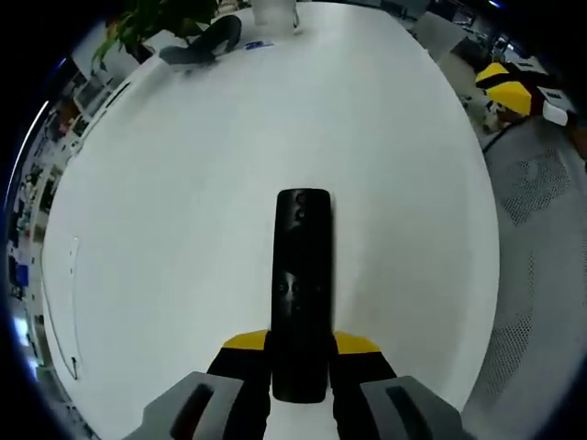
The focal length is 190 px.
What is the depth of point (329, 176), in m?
0.151
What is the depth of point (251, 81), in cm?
19.1
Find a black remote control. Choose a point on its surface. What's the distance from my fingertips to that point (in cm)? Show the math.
Where the fingertips would meet: at (299, 310), depth ~ 12.4 cm
Black remote control: at (300, 335), depth ~ 10.2 cm
Ahead = object depth - fingertip depth = 10.2 - 12.4 = -2.2 cm
Right of the fingertips ~ 0.1 cm
Down from the fingertips ~ 0.7 cm
Straight-line distance = sqrt(ahead**2 + right**2 + down**2) = sqrt((-2.2)**2 + 0.1**2 + 0.7**2) = 2.3 cm
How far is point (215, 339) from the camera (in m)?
0.124
